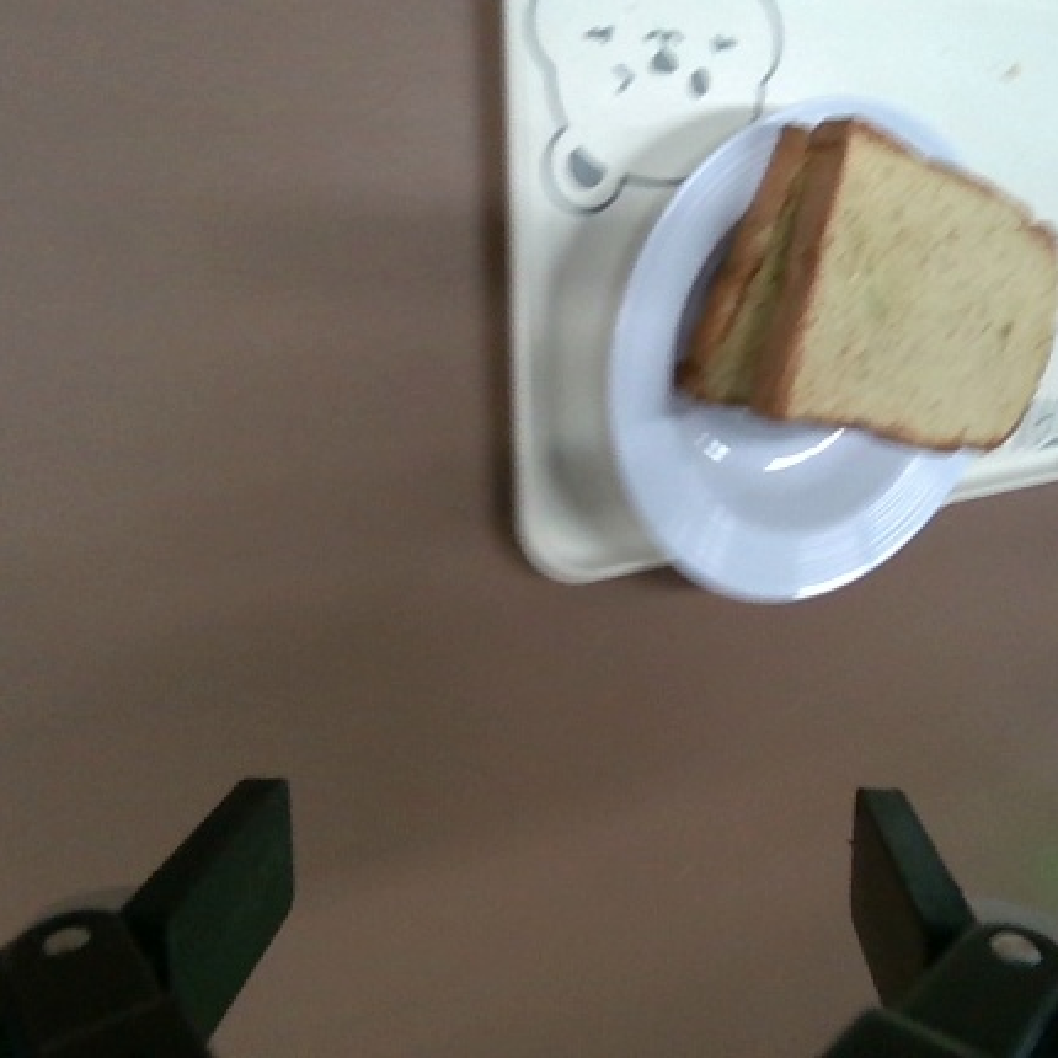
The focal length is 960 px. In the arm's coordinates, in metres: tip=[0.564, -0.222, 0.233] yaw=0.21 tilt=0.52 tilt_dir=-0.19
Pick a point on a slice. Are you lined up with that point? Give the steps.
Slice: pixel (914, 313)
Spot straight below the gripper: (321, 496)
Offset right in the picture ≈ 0.224 m
Offset up in the picture ≈ 0.061 m
Picture right, in the arm's axes = (cos(yaw), sin(yaw)) = (cos(0.21), sin(0.21)) = (0.978, 0.208)
Picture up, in the arm's axes = (-sin(yaw), cos(yaw)) = (-0.208, 0.978)
Move = offset right * picture right + offset up * picture up = 0.224 * (0.978, 0.208) + 0.061 * (-0.208, 0.978) = (0.206, 0.106) m
Target = tip + move = (0.564, -0.222) + (0.206, 0.106) = (0.770, -0.116) m
Distance to move = sqrt(0.206^2 + 0.106^2) = 0.232 m
Lined up (within 0.02 m)? 0.232 >= 0.02, so no
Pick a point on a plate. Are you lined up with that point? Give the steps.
Plate: pixel (766, 510)
Spot straight below the gripper: (321, 496)
Offset right in the picture ≈ 0.202 m
Offset up in the picture ≈ -0.038 m
Picture right, in the arm's axes = (cos(yaw), sin(yaw)) = (cos(0.21), sin(0.21)) = (0.978, 0.208)
Picture up, in the arm's axes = (-sin(yaw), cos(yaw)) = (-0.208, 0.978)
Move = offset right * picture right + offset up * picture up = 0.202 * (0.978, 0.208) + (-0.038) * (-0.208, 0.978) = (0.205, 0.005) m
Target = tip + move = (0.564, -0.222) + (0.205, 0.005) = (0.769, -0.217) m
Distance to move = sqrt(0.205^2 + 0.005^2) = 0.205 m
Lined up (within 0.02 m)? 0.205 >= 0.02, so no
